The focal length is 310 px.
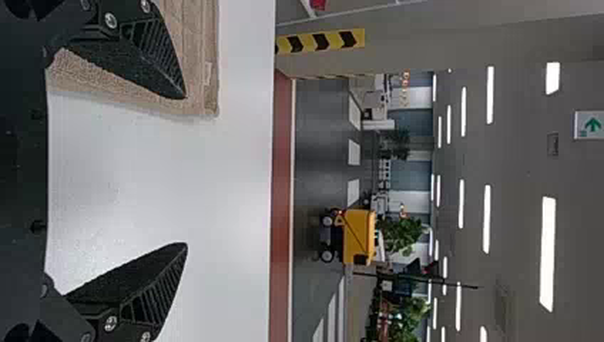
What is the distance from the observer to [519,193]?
437.3cm

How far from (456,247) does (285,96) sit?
7708 millimetres

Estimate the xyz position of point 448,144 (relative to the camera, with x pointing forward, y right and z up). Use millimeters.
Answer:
(10120, 4641, 821)

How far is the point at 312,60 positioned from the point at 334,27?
404 mm

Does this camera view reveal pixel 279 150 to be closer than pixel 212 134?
No

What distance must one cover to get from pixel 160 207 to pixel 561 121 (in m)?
4.158

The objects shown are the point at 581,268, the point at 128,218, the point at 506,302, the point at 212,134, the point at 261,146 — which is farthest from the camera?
the point at 506,302

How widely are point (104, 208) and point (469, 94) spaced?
850.9 cm

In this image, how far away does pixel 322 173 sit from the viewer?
453.4cm

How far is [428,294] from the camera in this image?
474.72 inches

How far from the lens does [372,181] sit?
11858 mm

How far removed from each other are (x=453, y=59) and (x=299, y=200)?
204.7 cm

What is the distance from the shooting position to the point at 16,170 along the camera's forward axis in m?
0.097

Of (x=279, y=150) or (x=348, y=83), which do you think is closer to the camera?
(x=279, y=150)

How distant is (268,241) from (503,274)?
222.52 inches

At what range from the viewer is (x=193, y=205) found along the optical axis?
36.0cm

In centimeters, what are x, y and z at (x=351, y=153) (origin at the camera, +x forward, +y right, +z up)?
(711.4, 102.1, 37.8)

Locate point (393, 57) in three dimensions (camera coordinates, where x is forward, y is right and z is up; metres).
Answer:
(2.363, 0.669, 0.858)

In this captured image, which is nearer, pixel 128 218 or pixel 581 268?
pixel 128 218

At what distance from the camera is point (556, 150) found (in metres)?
3.345

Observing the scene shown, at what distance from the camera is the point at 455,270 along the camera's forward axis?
346.84 inches

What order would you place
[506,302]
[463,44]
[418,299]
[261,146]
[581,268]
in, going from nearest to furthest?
[261,146], [463,44], [581,268], [506,302], [418,299]

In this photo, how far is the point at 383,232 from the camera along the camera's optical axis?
900.3 centimetres
